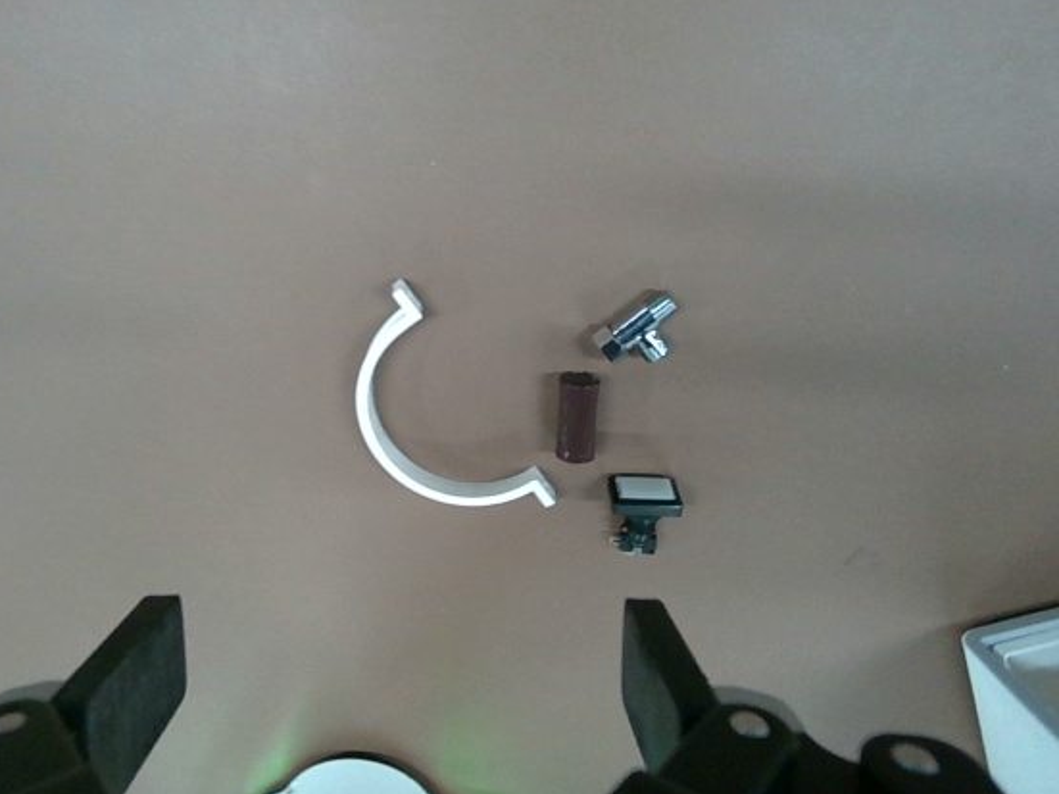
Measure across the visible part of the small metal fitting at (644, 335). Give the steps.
True size ≈ 4.0 cm
Edge pixels: (628, 312), (660, 358)
Apparent size = √((660 - 628)² + (358 - 312)²) = 56 px
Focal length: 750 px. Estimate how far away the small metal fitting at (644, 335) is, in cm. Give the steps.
Depth = focal length · true size / apparent size = 750 · 4.0 / 56 = 53.6 cm
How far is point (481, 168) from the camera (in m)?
0.499
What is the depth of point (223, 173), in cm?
51.1
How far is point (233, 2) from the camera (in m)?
0.475
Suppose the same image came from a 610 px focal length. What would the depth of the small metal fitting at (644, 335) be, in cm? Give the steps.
Depth = focal length · true size / apparent size = 610 · 4.0 / 56 = 43.6 cm
